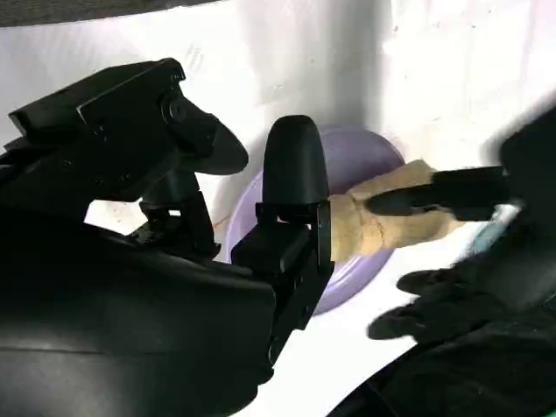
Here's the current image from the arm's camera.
Along the camera's viewing axis, the towel at (383, 222) is 0.277 metres out.
Depth comparison of point (59, 130) and the plate at (348, 157): the farther is the plate at (348, 157).
In the comparison between point (62, 35) and point (123, 180), the closer to the camera is point (123, 180).
